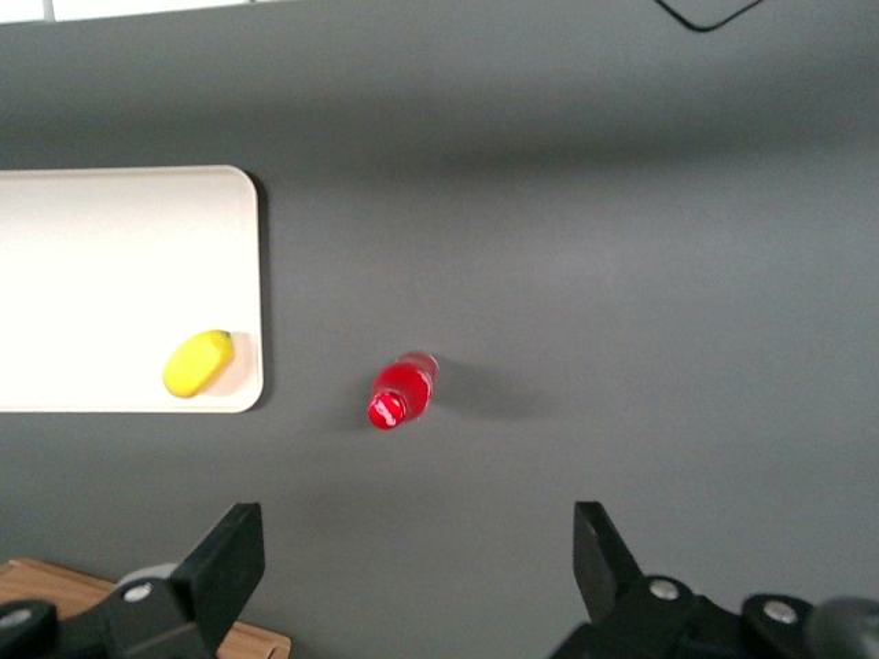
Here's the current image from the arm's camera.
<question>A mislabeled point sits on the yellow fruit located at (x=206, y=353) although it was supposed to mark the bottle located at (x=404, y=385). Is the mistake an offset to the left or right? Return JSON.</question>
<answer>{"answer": "left"}</answer>
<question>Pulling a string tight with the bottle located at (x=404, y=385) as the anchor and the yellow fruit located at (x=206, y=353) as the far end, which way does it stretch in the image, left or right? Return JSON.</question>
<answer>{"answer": "left"}</answer>
